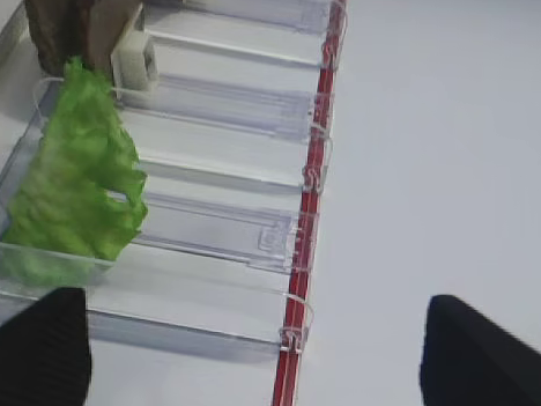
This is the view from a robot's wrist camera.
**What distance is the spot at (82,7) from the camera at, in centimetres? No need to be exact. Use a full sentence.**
The distance between the lens and the spot at (82,7) is 31 cm.

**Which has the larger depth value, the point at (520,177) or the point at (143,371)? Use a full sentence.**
Ranking the point at (520,177) and the point at (143,371) by depth, the farther comes out as the point at (520,177).

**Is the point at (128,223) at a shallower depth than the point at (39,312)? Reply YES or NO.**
NO.

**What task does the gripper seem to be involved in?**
Handling food or sandwich ingredients

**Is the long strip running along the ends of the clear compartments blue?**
No, the strip is red.

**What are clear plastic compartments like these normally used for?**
Holding and separating items

